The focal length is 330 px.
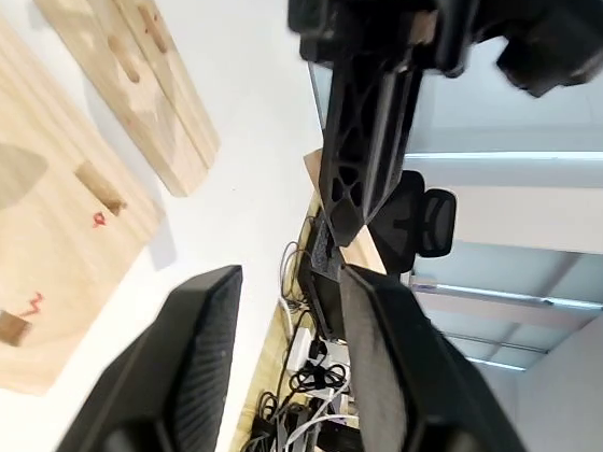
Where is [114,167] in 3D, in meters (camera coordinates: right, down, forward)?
(-0.116, -0.036, 0.203)

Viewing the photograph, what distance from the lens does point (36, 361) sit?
161 millimetres

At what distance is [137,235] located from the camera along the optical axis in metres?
0.220

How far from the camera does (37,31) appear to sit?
0.597 ft

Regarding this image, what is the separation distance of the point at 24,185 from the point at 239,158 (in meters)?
0.256

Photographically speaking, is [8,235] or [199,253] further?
[199,253]

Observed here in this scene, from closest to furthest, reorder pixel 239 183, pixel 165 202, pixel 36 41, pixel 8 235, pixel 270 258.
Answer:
pixel 8 235 → pixel 36 41 → pixel 165 202 → pixel 239 183 → pixel 270 258

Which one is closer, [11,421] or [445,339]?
[445,339]

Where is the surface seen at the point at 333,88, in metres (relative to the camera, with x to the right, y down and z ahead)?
(0.014, -0.059, 0.148)

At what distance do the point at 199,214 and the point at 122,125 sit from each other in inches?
4.48

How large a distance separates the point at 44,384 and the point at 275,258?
36.2 centimetres

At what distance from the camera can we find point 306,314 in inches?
27.15

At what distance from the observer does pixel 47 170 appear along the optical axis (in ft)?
0.542

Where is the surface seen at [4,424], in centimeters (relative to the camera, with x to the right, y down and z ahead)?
(-16.7, 11.1, 16.8)

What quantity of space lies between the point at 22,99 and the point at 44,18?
66mm

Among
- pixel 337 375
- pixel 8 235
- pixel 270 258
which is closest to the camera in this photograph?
pixel 8 235

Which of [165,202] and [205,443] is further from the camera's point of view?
[165,202]

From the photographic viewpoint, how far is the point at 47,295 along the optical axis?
0.544 feet

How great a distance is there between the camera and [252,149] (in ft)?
1.391

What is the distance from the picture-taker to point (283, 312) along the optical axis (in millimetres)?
587

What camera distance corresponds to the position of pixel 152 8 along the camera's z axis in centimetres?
23.6

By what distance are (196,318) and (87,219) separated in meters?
0.159

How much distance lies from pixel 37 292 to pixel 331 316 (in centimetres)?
67.6
